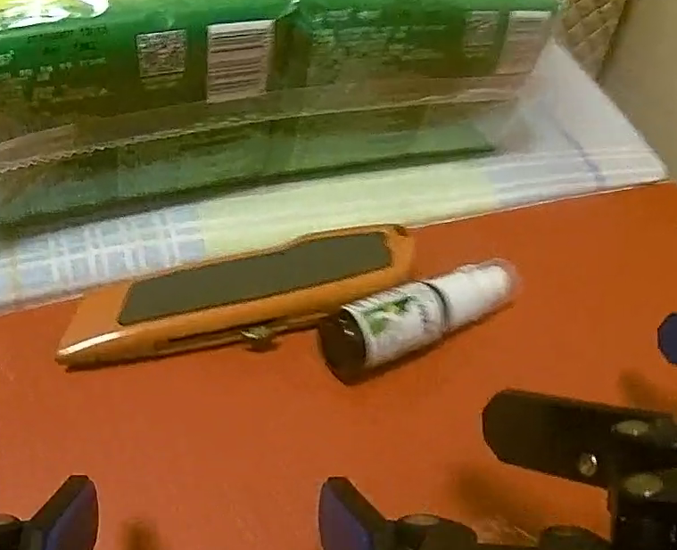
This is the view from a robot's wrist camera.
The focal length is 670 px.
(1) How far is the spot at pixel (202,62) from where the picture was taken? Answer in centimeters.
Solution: ~21.8 centimeters
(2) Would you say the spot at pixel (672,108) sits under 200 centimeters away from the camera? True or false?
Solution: true
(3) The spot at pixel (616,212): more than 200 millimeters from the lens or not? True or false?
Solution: true
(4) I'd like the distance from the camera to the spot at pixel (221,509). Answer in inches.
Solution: ~8.0 inches
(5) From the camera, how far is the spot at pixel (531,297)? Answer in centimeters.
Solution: ~28.9 centimeters
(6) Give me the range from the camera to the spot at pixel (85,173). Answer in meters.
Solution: ~0.233 meters
